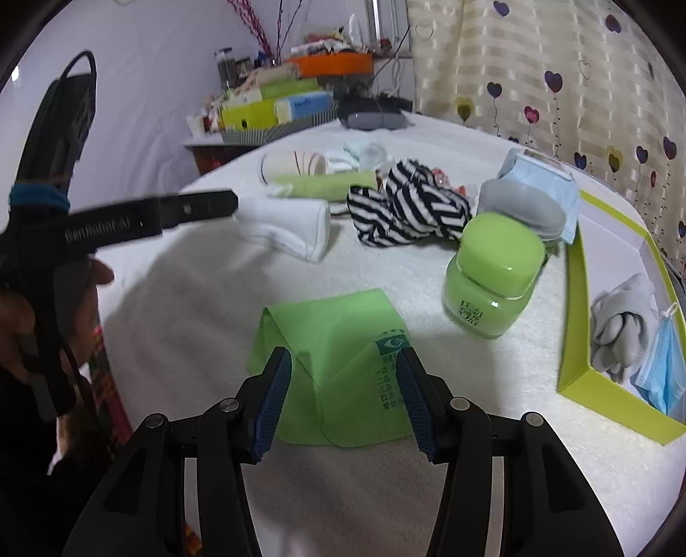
Range to the green jar located at (493,274)?
114 mm
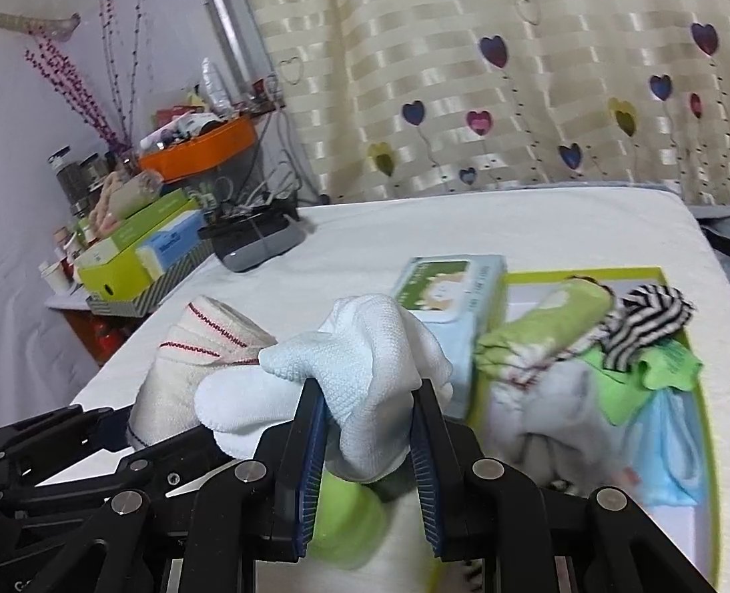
Range to the bunched white sock located at (366,375)?
108 mm
